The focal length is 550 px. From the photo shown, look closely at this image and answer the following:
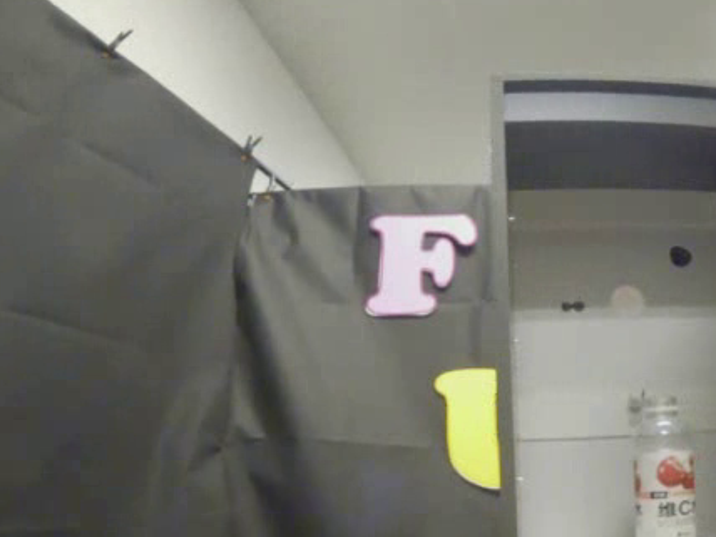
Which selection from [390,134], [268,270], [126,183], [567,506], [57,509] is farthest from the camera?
[390,134]

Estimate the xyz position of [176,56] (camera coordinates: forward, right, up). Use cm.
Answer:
(208.8, -84.2, 106.7)

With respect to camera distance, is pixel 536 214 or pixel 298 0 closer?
pixel 536 214

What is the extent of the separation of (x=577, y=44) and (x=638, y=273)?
242.4cm

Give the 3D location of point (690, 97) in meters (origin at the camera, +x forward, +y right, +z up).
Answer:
(0.578, 0.408, 0.282)

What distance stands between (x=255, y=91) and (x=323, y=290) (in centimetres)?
177.0

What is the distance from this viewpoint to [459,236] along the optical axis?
1.569 meters

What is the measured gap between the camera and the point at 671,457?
43.1cm

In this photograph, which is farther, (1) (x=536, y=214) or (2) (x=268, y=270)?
(2) (x=268, y=270)

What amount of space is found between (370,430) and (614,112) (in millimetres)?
977

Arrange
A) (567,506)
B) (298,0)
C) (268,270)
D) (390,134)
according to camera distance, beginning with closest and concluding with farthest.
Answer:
(567,506)
(268,270)
(298,0)
(390,134)

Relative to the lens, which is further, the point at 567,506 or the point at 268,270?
the point at 268,270

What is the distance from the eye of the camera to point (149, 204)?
1.264 m

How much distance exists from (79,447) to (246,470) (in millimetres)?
472

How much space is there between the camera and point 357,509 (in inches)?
44.54

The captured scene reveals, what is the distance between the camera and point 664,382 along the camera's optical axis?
683 millimetres

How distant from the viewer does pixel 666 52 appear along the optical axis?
241.1cm

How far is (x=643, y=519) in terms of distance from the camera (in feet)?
1.415

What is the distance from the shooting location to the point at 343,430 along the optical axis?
1245 millimetres

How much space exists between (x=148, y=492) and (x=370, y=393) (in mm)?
612

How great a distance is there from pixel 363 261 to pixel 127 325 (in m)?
0.716

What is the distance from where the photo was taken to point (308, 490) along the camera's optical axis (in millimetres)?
1174

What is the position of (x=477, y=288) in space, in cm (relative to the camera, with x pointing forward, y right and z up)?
(147.3, 33.4, -6.2)
